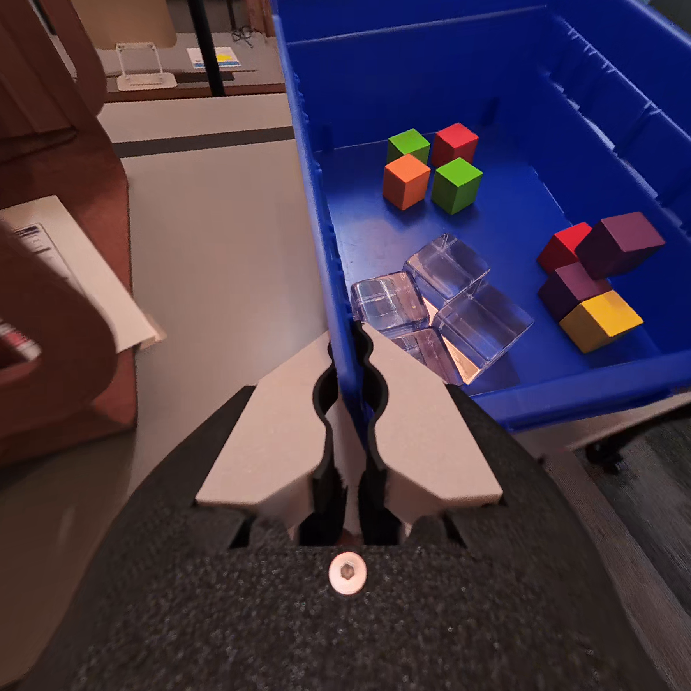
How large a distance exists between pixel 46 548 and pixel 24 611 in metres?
0.031

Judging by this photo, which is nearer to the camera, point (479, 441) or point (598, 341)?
point (479, 441)

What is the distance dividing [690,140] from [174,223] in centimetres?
45.1

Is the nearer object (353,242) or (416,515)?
(416,515)

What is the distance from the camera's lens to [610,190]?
0.207 meters

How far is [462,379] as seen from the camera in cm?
17.0

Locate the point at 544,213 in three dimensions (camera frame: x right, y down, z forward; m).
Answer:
(0.159, -0.105, 0.249)

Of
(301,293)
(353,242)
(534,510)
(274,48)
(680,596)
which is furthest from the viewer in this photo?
(274,48)

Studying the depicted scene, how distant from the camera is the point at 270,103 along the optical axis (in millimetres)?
603

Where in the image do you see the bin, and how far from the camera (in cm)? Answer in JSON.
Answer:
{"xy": [426, 62], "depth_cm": 25.5}

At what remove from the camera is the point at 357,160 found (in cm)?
28.8

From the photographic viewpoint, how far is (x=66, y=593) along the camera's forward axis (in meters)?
0.187

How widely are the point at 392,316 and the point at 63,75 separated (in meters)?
0.474

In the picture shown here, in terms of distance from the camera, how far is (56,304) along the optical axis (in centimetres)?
12.5

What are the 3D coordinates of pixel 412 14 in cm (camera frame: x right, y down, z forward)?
(4.9, -23.7, 23.1)

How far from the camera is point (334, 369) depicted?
0.104 meters

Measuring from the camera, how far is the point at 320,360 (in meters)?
0.106

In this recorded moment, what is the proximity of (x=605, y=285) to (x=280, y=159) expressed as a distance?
0.464 m
